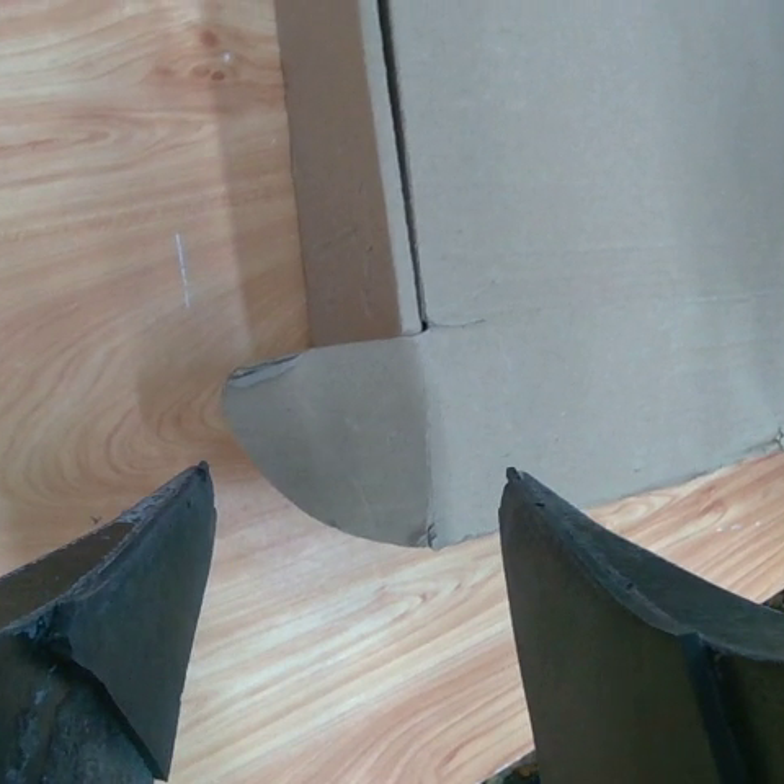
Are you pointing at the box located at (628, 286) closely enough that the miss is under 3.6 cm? No.
